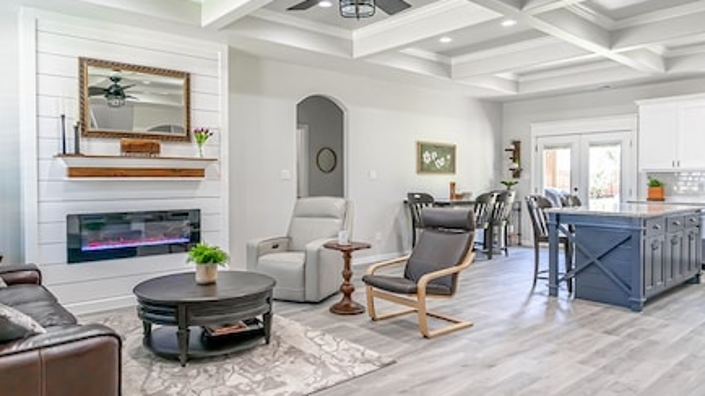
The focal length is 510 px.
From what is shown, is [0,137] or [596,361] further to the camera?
[0,137]

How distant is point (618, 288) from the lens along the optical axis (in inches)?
191

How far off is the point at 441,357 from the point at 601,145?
6.29 metres

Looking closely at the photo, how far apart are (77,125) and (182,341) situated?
2472 mm

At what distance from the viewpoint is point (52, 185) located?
4.62 meters

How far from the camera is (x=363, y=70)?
22.7ft

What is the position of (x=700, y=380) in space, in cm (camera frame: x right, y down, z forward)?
(217, 114, 315)

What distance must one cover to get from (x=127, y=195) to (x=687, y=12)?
5.96m

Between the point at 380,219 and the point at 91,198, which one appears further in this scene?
the point at 380,219

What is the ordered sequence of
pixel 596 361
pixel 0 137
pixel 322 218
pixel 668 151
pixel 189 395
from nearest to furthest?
pixel 189 395 → pixel 596 361 → pixel 0 137 → pixel 322 218 → pixel 668 151

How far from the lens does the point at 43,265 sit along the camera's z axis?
460cm

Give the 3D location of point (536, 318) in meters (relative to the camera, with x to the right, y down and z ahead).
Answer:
(1.65, 1.08, 4.52)

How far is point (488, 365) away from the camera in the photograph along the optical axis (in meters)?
3.42

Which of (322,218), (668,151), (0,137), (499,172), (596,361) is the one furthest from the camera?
(499,172)

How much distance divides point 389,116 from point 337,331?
4384 mm

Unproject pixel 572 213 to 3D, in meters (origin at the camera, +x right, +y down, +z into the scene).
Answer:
(2.26, 0.16, 5.18)

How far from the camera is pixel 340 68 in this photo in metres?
6.85

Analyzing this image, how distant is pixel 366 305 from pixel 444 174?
14.1ft

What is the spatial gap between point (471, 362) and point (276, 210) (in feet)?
12.0

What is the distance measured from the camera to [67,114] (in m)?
4.67

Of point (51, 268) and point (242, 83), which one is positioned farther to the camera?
point (242, 83)

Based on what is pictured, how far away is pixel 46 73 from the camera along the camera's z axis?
179 inches

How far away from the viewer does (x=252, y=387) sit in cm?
306
